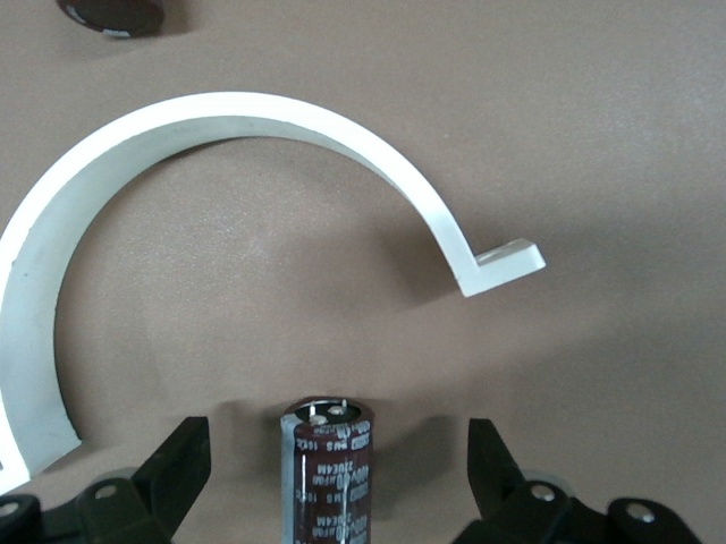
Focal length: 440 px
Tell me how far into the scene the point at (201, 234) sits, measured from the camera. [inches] 6.1 in
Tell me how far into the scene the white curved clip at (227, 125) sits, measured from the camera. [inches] 5.4 in
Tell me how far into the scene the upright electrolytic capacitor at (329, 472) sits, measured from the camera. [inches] 5.1 in
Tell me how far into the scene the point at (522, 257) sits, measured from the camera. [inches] 5.0 in
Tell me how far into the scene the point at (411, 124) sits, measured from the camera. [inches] 5.9 in
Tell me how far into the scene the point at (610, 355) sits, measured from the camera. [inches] 6.0 in
